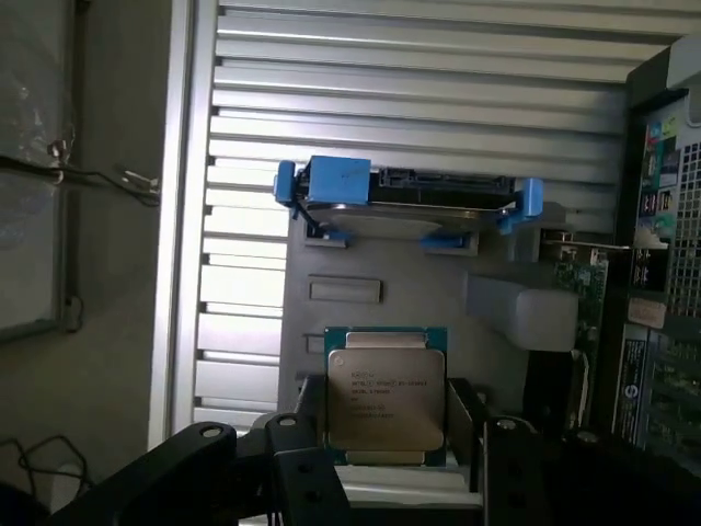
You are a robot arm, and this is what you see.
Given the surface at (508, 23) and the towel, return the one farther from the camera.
I'd need a view that shows the towel, and this one doesn't.
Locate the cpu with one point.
(386, 395)
